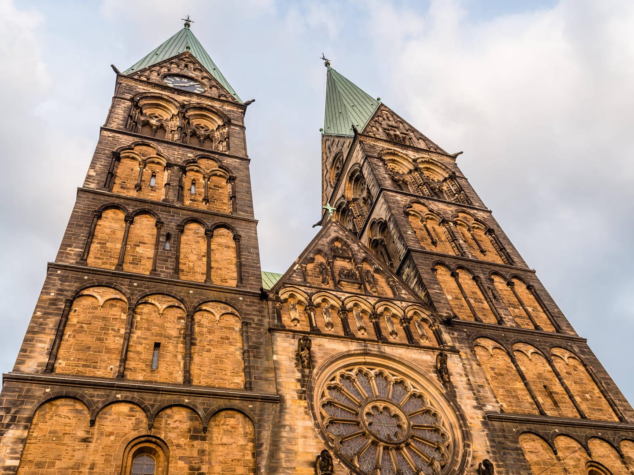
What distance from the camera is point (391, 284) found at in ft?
57.8

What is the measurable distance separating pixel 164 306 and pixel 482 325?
31.2 feet

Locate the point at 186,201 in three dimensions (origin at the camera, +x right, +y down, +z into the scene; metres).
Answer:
(-4.18, -1.15, 17.86)

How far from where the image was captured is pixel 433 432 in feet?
43.6

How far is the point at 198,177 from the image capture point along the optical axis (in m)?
19.2

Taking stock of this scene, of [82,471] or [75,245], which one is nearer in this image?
[82,471]

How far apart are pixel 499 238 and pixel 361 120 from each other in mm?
12086

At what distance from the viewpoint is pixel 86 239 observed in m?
14.7

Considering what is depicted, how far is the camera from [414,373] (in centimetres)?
1446

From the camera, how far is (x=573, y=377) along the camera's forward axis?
1658 cm

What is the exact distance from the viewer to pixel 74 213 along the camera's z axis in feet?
50.7

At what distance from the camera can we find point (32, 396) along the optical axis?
1047 cm

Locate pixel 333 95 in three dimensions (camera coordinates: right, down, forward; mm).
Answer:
(1091, -9651, 37782)

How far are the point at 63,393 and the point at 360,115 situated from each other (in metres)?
24.8

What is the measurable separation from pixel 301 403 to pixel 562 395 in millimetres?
8052

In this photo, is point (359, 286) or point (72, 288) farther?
point (359, 286)

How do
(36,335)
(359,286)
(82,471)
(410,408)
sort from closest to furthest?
(82,471), (36,335), (410,408), (359,286)

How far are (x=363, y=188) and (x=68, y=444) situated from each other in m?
18.5

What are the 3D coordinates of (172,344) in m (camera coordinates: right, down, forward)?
(-3.29, 2.43, 12.69)

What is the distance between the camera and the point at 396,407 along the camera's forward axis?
13494 millimetres

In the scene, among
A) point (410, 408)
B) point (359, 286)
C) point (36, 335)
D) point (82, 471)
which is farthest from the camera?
point (359, 286)

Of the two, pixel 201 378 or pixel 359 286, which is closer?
pixel 201 378

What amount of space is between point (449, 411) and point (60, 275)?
10.0 m
